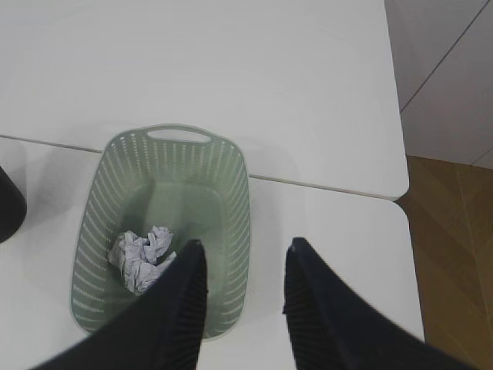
[request] Is the grey-green basket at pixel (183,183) further left than the gripper is? Answer yes or no.
[reply] yes
[request] How far in front of the end effector tip, along its axis, is the grey-green basket?
[reply] The gripper's remaining advance to be level with the grey-green basket is 325 millimetres.
